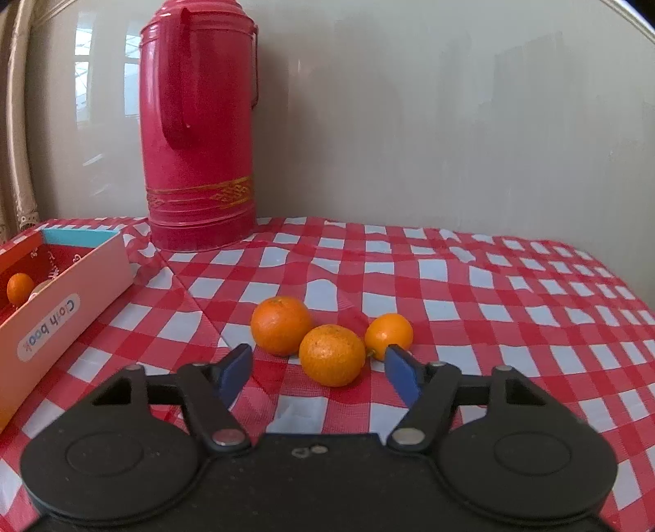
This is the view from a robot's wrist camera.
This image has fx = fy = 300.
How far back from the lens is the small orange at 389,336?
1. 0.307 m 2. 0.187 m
2.
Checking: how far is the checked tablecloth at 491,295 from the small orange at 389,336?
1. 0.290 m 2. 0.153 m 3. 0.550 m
2.
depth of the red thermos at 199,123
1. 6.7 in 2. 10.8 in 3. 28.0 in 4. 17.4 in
2.
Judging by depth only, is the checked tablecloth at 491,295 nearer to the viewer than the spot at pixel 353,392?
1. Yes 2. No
2.
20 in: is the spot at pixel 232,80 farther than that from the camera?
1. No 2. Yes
1.
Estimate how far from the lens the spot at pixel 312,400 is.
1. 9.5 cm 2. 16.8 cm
2.
